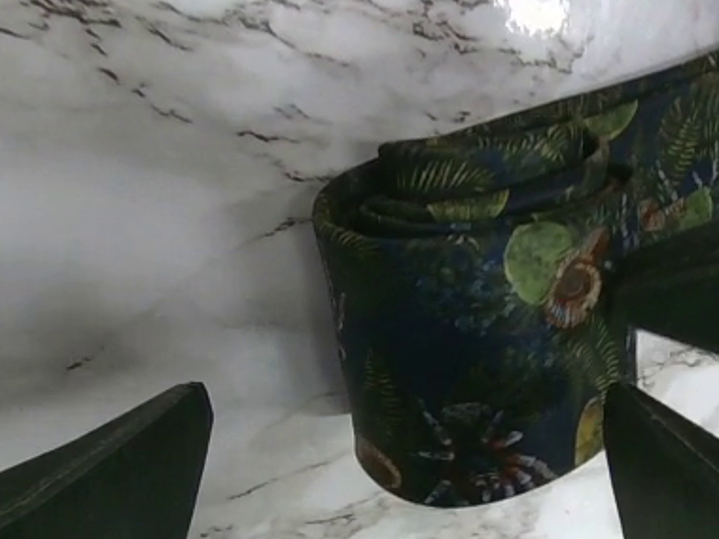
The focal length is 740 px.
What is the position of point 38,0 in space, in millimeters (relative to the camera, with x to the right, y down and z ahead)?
(-57, -48, 140)

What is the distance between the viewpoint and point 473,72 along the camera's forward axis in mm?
179

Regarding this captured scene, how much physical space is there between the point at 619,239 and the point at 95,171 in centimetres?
10.8

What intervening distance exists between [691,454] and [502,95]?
111 millimetres

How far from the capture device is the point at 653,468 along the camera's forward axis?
11.1 cm

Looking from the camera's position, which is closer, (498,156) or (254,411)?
(498,156)

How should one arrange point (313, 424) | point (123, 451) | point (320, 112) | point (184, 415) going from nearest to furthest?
point (123, 451)
point (184, 415)
point (320, 112)
point (313, 424)

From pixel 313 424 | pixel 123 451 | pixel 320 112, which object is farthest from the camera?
pixel 313 424

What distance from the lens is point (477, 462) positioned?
15.1 cm

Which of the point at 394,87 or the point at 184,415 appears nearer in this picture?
the point at 184,415

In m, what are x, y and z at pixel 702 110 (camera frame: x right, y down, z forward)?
(0.095, -0.044, 0.199)

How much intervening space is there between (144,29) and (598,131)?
0.368ft

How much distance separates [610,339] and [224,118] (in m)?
0.095

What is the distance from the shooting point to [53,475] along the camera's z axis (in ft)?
0.326

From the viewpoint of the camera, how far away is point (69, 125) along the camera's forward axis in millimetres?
147

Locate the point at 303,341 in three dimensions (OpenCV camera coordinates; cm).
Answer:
(-1.3, 1.8, 18.1)

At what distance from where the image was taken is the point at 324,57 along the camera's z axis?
0.536 feet

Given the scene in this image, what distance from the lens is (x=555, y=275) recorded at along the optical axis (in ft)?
0.467

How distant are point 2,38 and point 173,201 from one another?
0.041 meters

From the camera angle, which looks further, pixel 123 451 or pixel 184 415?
pixel 184 415

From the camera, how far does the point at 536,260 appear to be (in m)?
0.139

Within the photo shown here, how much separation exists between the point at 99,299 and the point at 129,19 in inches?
2.20

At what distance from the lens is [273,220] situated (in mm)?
169
